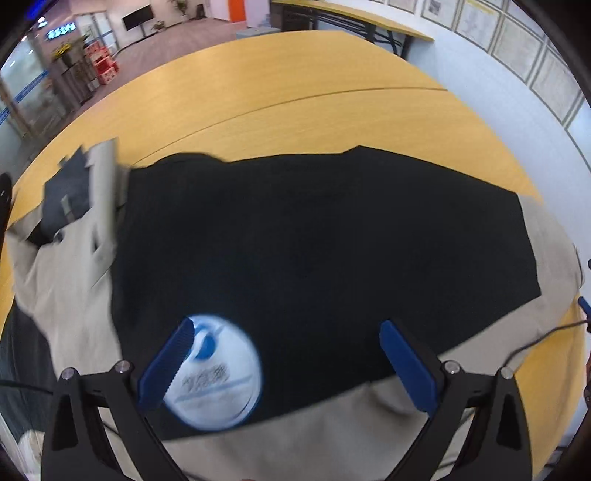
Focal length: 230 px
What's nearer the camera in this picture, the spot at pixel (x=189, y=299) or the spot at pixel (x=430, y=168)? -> the spot at pixel (x=189, y=299)
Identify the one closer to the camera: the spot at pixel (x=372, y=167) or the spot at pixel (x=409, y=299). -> the spot at pixel (x=409, y=299)
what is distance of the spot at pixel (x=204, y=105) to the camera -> roughly 248 millimetres
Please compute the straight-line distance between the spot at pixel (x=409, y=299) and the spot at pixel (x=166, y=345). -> roughly 157 millimetres
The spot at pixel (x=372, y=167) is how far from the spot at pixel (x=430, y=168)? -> roughly 75 millimetres
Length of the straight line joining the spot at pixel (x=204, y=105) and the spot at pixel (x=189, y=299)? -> roughly 257 millimetres
